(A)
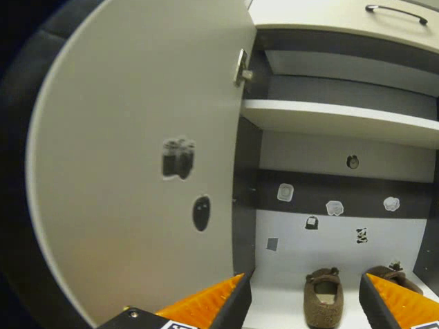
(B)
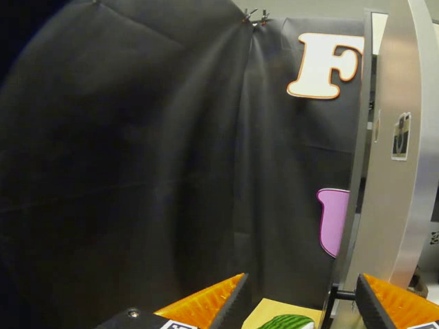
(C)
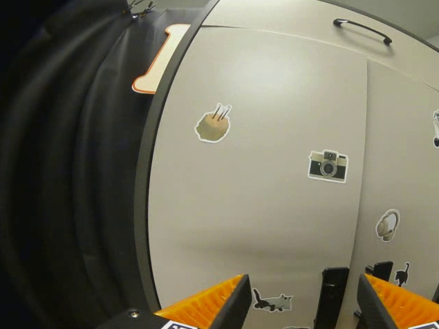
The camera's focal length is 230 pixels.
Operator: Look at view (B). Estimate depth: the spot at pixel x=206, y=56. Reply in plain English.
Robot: Along the camera's viewing axis, the spot at pixel x=206, y=56 is 0.568 m out.
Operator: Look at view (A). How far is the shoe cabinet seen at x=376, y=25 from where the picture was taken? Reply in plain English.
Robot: The estimated depth of the shoe cabinet seen at x=376, y=25 from the camera is 0.215 m.
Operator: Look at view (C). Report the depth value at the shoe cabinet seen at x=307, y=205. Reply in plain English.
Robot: Seen from the camera, the shoe cabinet seen at x=307, y=205 lies at a depth of 0.235 m.
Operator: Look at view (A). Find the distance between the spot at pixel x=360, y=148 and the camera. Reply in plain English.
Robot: From the lens, the spot at pixel x=360, y=148 is about 0.459 m away.
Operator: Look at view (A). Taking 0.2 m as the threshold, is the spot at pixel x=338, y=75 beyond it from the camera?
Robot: yep
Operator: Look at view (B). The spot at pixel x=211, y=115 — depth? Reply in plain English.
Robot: The spot at pixel x=211, y=115 lies at roughly 0.622 m from the camera.
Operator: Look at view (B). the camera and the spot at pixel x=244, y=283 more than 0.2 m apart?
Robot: nope
